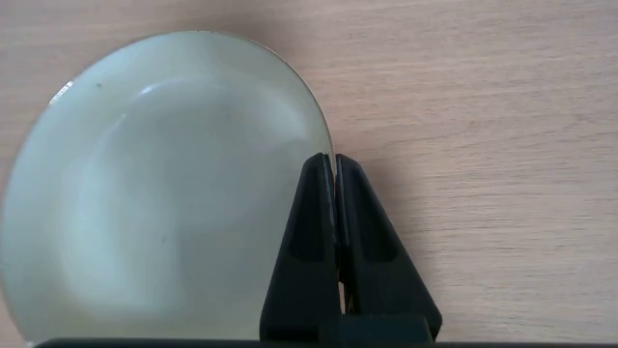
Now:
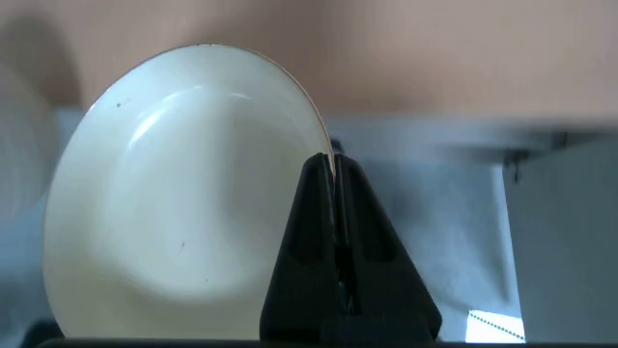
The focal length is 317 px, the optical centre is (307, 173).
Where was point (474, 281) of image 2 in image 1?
out of view
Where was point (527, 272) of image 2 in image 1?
out of view
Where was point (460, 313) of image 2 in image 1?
out of view
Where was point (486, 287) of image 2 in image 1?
out of view
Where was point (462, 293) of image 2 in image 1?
out of view
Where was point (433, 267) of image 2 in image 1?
out of view
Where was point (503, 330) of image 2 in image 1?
out of view
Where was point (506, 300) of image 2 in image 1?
out of view
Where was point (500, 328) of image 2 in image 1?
out of view
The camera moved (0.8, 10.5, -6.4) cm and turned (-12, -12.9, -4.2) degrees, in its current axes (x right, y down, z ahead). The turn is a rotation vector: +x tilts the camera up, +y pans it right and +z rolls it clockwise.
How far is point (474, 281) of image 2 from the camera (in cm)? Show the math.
Match in image 1: out of view, so can't triangulate
Depth ≈ 87.3 cm
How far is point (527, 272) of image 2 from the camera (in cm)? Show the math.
Match in image 1: out of view, so can't triangulate
Depth ≈ 67.1 cm
